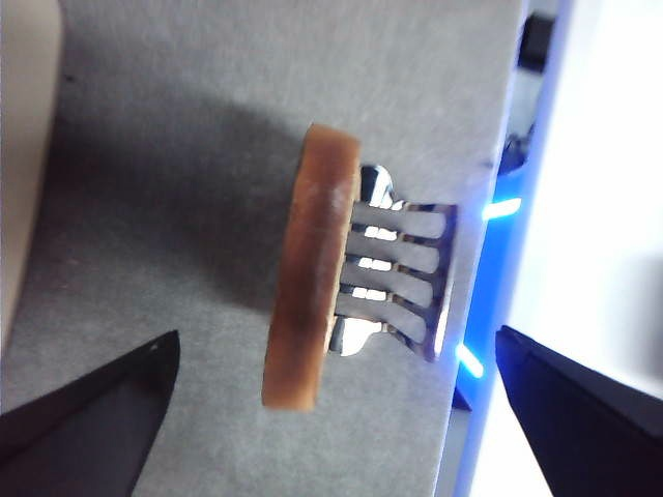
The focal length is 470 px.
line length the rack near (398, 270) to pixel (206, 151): 13 cm
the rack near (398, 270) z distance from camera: 29 cm
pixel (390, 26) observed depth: 28 cm
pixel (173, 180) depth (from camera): 28 cm
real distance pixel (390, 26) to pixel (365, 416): 26 cm
